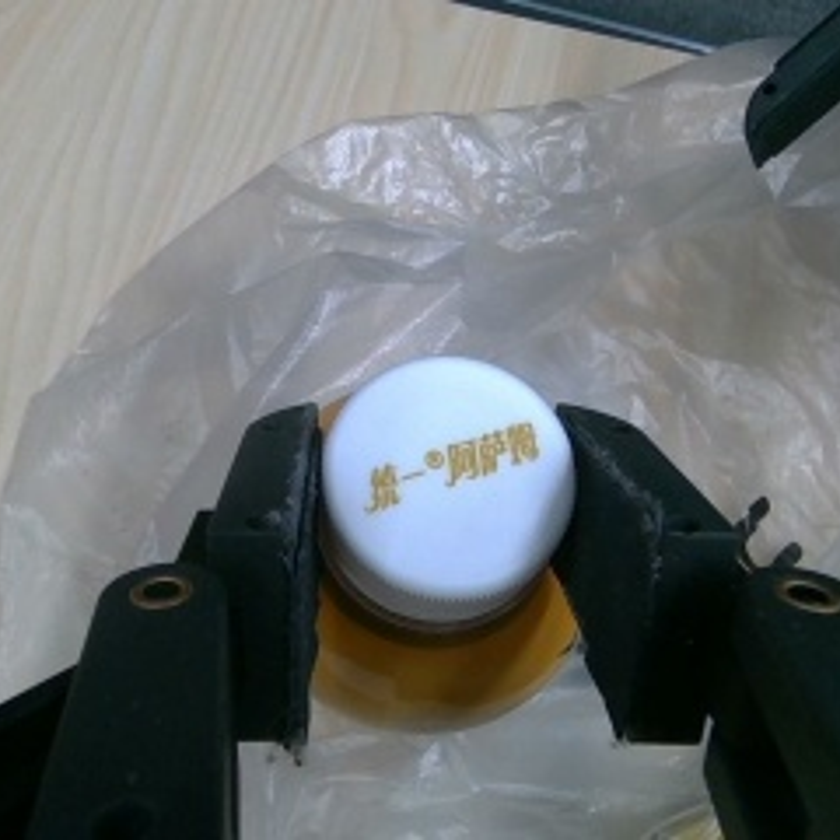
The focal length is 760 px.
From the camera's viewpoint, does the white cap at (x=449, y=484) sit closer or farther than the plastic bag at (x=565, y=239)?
closer

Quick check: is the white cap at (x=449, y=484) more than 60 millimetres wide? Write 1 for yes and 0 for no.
0

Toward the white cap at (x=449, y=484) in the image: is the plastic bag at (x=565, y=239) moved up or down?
down

